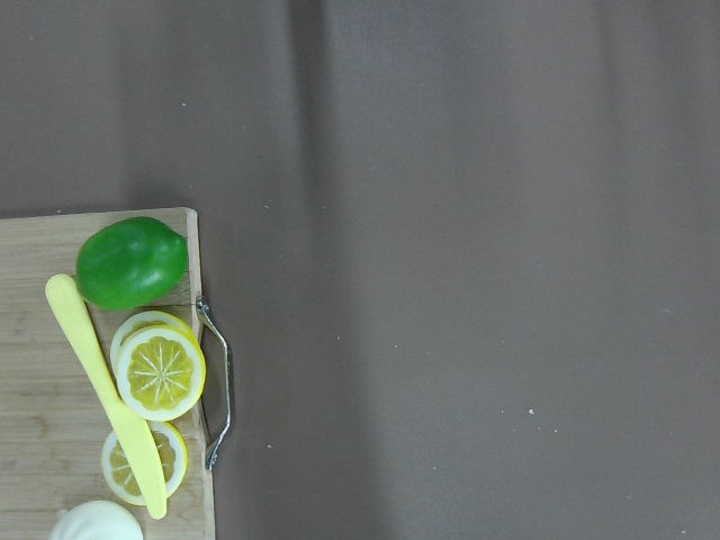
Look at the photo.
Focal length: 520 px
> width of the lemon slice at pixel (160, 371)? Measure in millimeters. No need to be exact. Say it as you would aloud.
Fifty-nine millimetres.
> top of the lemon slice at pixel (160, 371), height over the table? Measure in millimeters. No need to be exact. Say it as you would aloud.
Thirty-three millimetres.
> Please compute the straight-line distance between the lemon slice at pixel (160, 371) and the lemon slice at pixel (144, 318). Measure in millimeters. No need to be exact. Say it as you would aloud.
Thirty-six millimetres.
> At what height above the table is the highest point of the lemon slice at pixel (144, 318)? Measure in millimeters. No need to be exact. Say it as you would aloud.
Twenty-six millimetres.
